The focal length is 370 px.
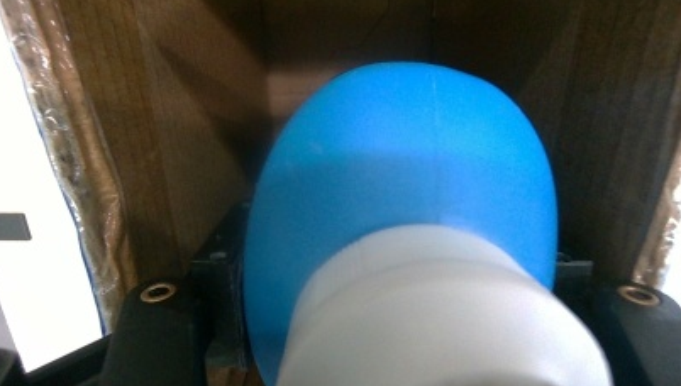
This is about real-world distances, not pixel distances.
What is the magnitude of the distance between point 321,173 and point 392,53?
0.155 meters

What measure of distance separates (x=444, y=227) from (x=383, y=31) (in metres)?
0.162

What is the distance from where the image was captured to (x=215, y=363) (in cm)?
8.9

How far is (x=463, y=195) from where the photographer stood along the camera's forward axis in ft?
0.242

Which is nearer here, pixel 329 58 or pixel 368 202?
pixel 368 202

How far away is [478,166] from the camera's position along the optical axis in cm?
7.4

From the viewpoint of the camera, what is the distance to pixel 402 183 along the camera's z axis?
2.87 inches

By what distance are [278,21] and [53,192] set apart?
189 mm

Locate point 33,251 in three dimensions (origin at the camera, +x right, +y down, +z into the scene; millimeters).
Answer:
(-220, 42, 258)

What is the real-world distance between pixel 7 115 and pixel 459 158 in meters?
0.281

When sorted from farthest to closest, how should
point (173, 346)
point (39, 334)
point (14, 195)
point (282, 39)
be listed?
point (39, 334)
point (14, 195)
point (282, 39)
point (173, 346)

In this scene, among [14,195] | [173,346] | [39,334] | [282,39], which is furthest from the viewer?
[39,334]

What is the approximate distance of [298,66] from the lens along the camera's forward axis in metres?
0.209

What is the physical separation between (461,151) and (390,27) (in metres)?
0.152

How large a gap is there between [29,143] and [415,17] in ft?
0.822

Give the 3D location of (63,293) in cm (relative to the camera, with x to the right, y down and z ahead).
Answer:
(-20.7, 7.5, 26.9)

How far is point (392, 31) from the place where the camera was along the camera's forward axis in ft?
0.665

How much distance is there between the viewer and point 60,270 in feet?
0.859

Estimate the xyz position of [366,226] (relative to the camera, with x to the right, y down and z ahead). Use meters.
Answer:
(0.005, 0.007, 0.073)

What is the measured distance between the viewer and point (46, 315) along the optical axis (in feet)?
0.904

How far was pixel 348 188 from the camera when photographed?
0.241ft

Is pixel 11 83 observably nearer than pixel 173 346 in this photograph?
No

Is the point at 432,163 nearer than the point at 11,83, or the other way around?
the point at 432,163
